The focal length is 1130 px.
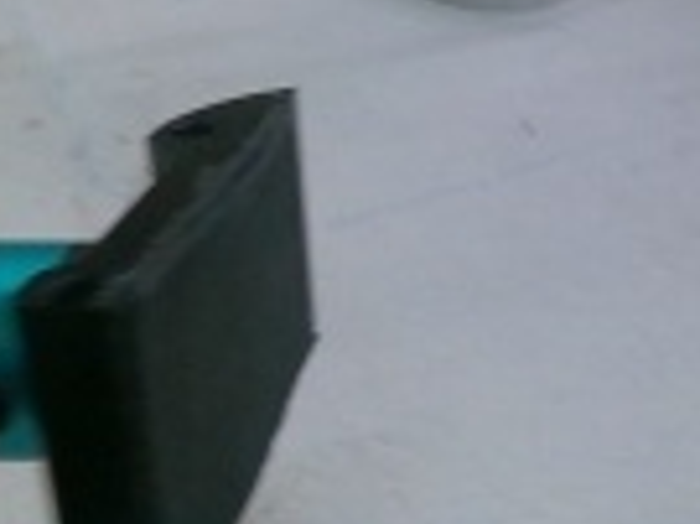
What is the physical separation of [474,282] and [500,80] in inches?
2.69

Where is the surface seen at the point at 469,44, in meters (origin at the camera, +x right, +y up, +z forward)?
(0.030, 0.054, 0.277)

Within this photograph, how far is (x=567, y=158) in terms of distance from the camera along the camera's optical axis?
0.246 meters

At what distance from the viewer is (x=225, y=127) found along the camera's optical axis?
0.098m

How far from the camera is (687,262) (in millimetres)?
224

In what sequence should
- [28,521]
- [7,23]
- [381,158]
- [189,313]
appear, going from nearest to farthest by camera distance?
[189,313], [28,521], [381,158], [7,23]

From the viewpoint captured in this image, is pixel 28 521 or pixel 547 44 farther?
pixel 547 44

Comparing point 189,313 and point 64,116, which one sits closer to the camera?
point 189,313

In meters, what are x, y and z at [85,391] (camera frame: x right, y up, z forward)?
(-0.016, -0.008, 0.077)

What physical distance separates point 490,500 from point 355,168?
84 mm

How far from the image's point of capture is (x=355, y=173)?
0.786 feet

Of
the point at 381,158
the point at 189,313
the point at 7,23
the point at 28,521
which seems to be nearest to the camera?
the point at 189,313

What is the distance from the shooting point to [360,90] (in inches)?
10.25

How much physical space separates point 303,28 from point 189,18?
0.088 ft

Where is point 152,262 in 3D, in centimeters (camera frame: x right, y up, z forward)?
(-1.3, 0.0, 7.9)

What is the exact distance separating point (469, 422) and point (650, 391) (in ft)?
0.111

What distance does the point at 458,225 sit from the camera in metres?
0.229

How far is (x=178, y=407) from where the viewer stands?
8.2 cm

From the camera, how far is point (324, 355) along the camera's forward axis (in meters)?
0.205

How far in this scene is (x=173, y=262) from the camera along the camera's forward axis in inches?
3.16

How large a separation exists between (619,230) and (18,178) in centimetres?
12.0

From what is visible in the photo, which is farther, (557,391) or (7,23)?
(7,23)
